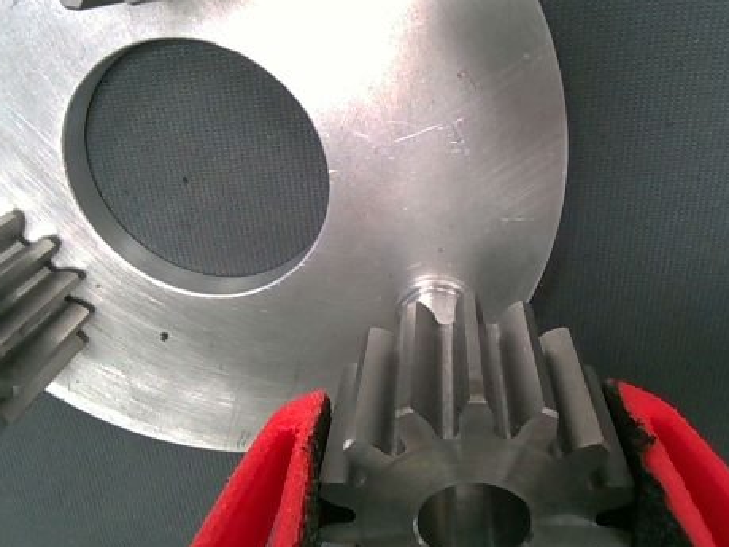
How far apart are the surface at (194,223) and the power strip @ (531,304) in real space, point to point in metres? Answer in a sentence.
I don't see a power strip.
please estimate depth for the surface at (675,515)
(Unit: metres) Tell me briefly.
0.066 meters, roughly.
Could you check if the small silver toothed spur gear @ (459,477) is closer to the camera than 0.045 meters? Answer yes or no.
No
